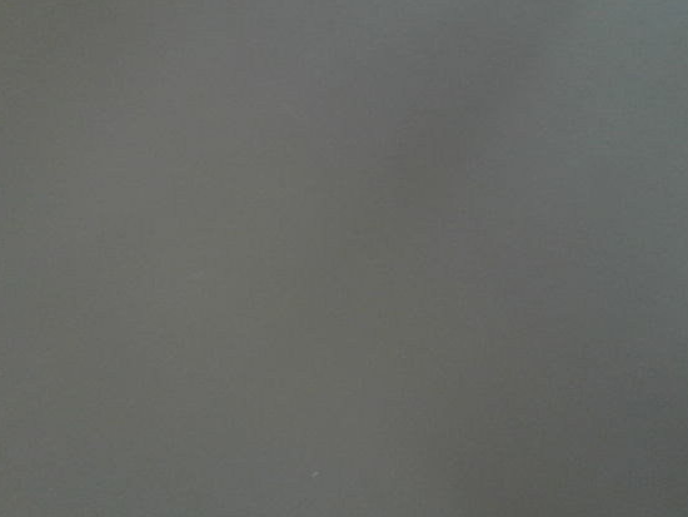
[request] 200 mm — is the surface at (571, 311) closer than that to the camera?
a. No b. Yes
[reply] a
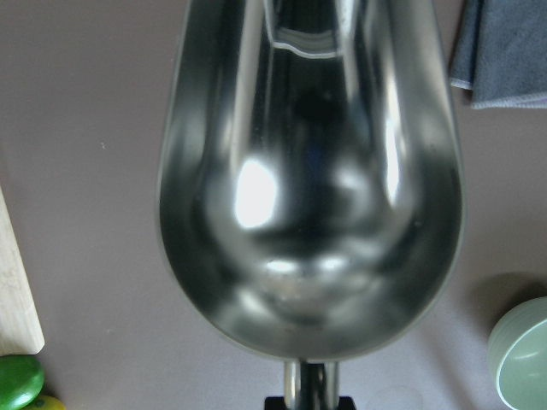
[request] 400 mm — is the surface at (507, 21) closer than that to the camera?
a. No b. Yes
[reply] b
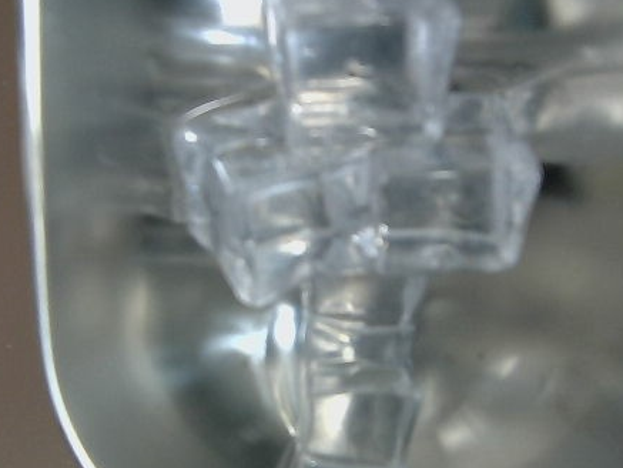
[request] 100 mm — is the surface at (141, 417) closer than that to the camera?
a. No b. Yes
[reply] a
